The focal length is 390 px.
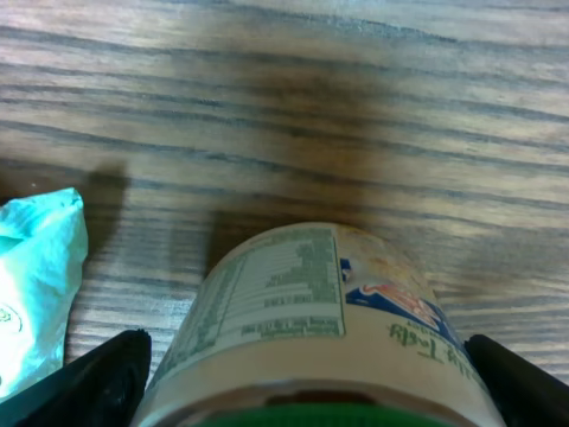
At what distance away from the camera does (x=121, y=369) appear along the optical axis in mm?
85

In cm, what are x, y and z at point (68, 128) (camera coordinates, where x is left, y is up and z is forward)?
(5.3, 2.1, 9.8)

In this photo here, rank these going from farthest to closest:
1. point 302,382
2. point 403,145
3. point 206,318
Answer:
point 403,145
point 206,318
point 302,382

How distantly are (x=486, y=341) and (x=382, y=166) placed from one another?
0.047m

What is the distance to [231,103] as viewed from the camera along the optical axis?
93 mm

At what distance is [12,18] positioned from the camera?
9.0cm

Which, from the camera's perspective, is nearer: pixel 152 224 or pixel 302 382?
pixel 302 382

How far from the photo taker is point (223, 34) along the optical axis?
0.290 ft

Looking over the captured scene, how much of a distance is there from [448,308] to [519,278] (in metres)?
0.021

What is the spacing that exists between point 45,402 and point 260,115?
7.0 cm

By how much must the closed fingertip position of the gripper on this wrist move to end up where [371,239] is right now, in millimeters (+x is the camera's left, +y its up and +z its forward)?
(-16, 28, 2)

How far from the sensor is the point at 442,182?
0.096 meters

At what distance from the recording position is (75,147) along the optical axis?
3.91 inches

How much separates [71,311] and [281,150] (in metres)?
0.078

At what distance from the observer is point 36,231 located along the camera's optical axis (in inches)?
3.15

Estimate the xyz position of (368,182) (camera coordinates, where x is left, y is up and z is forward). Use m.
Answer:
(-0.021, 0.008, 0.097)

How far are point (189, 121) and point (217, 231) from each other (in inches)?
1.15

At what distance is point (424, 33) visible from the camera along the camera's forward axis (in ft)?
0.279

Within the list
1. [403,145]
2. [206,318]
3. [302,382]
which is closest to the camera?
[302,382]

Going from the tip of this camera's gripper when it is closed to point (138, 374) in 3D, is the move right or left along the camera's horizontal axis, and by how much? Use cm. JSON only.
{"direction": "left", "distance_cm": 4.0}

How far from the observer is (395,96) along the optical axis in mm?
90

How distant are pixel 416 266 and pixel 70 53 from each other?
3.97 inches

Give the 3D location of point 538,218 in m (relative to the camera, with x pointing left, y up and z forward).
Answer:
(-0.068, -0.001, 0.097)

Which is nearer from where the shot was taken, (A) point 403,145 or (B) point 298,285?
(B) point 298,285

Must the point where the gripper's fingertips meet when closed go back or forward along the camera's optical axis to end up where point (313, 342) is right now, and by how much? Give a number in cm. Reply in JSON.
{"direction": "back", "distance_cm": 3.8}

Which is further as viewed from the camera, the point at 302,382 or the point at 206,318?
the point at 206,318

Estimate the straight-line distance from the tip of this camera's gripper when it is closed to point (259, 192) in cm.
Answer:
4.2
